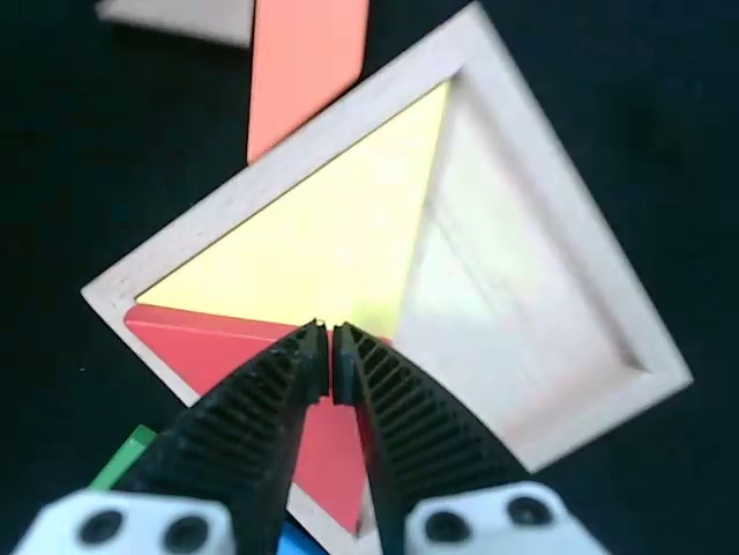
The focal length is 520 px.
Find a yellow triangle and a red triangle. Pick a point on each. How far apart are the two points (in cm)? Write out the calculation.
Yellow triangle: pixel (327, 253), depth ≈ 14.1 cm
Red triangle: pixel (203, 347), depth ≈ 14.3 cm
Offset across the image ≈ 4.2 cm
Depth offset = 14.3 - 14.1 = 0.2 cm
Distance = √(offset across the image² + depth offset²) = √(4.2² + 0.2²) = 4.2 cm
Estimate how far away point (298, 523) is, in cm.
16.9
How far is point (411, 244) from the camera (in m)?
0.14
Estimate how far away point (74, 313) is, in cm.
14.5
